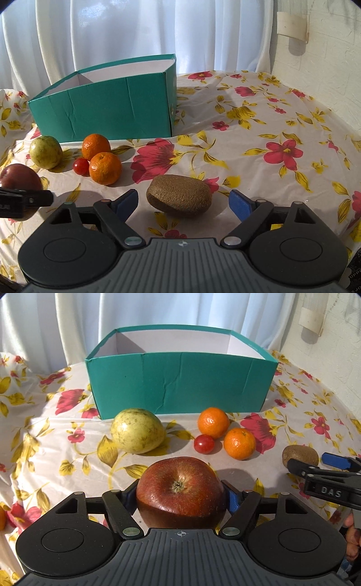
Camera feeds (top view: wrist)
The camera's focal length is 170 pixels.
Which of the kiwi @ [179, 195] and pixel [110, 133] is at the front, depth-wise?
kiwi @ [179, 195]
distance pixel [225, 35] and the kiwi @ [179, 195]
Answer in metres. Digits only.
0.559
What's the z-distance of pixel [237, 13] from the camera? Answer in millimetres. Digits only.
410
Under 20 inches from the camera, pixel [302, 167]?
Yes
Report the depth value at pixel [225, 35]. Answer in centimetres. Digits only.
46.4
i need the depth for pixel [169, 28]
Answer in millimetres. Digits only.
442
